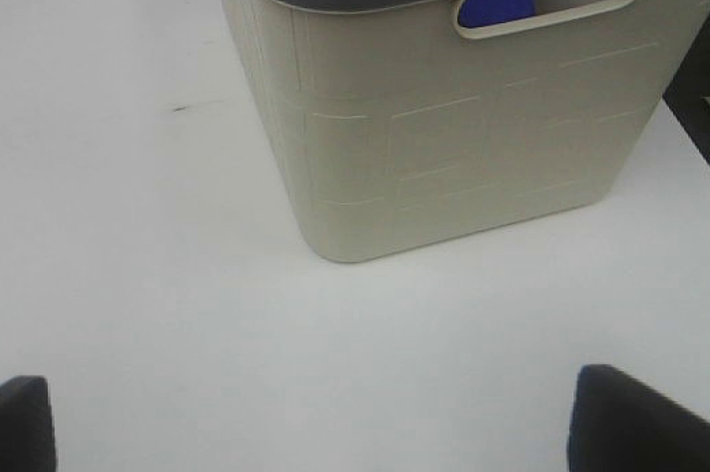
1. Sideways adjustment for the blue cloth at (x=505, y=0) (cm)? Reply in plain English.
For the fingers to line up with the blue cloth at (x=505, y=0), the hand should shift 14.6 cm right.
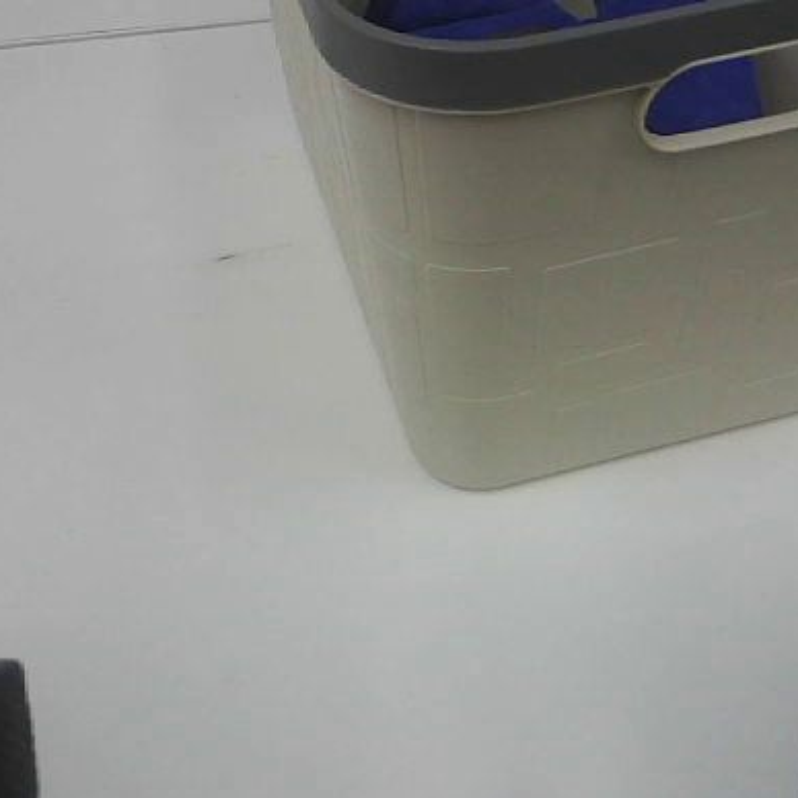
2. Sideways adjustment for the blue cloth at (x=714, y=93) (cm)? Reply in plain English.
For the fingers to line up with the blue cloth at (x=714, y=93), the hand should shift 14.6 cm right.
